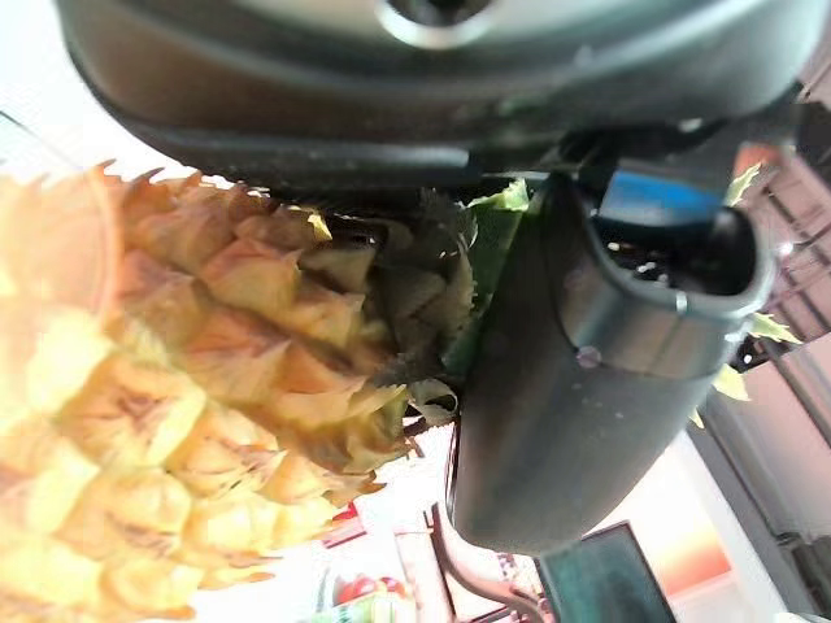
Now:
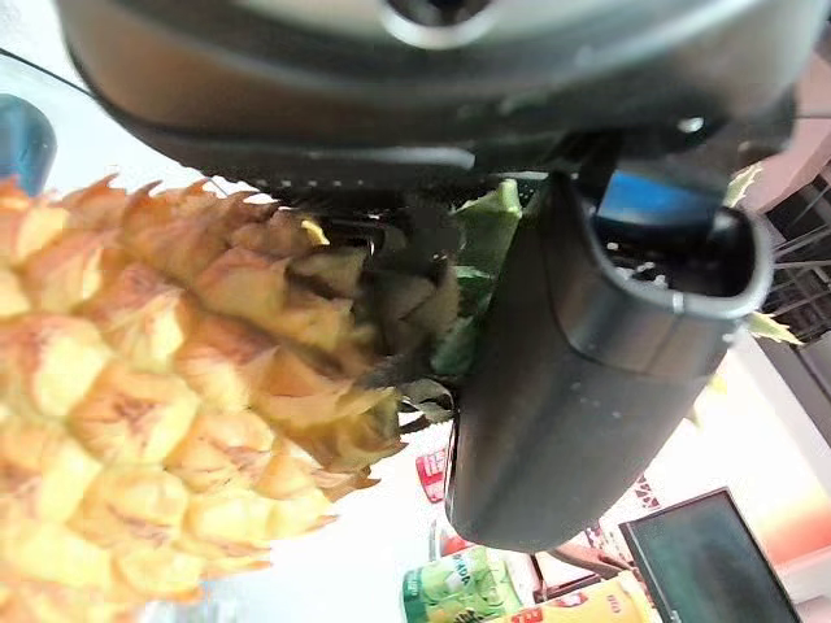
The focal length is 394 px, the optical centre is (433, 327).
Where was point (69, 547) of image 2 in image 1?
moved
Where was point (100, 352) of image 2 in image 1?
moved
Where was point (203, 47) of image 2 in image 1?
on the gripper
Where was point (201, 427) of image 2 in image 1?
moved
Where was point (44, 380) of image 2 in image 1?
moved
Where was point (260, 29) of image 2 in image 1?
on the gripper
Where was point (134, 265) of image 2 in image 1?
moved
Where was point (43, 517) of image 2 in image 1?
moved
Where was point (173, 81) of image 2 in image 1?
on the gripper
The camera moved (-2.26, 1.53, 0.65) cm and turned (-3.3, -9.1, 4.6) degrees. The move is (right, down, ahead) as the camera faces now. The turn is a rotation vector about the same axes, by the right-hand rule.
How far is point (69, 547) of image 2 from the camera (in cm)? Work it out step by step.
Match in image 1: it moved, so can't triangulate
Depth ≈ 7.2 cm
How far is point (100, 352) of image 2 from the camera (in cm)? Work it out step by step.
Match in image 1: it moved, so can't triangulate
Depth ≈ 7.3 cm
